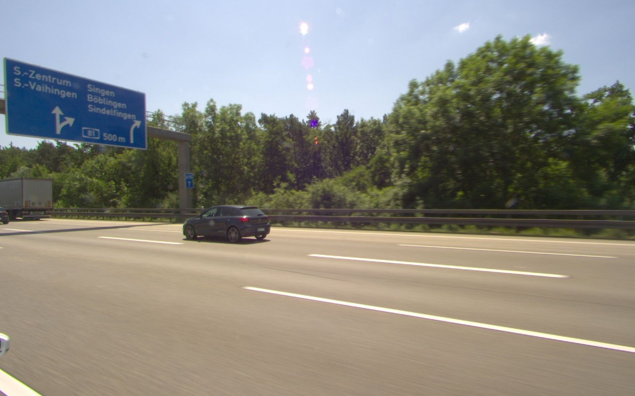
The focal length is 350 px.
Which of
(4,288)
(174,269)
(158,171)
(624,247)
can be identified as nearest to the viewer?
(4,288)

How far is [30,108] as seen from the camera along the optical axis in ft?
69.6

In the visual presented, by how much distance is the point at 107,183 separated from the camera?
48.8 meters

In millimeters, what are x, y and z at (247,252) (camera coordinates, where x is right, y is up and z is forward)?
(-2148, -1613, 10768)

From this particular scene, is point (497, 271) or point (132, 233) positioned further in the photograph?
point (132, 233)

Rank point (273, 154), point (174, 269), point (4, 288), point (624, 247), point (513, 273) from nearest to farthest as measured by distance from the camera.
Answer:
point (4, 288) < point (513, 273) < point (174, 269) < point (624, 247) < point (273, 154)

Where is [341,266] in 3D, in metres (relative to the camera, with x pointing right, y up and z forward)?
(0.58, -1.57, 8.35)

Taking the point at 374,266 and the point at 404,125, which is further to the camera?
the point at 404,125

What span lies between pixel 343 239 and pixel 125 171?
42672mm

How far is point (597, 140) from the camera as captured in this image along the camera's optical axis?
2026cm

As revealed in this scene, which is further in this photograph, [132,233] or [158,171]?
[158,171]

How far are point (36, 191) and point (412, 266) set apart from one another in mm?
38736

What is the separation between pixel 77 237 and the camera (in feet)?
51.7

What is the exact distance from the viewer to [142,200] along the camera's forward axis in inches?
1743

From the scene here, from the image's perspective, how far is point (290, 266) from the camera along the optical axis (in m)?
8.42

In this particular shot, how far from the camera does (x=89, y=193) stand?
46434 millimetres

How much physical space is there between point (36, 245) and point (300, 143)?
4894cm

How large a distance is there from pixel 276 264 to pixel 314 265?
0.96 metres

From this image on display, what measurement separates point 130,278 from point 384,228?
14.6m

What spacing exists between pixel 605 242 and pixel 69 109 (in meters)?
29.8

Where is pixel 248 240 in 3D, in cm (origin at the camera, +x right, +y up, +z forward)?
(-279, -167, 1426)

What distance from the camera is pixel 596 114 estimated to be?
21.9 m

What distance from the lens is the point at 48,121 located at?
21991mm
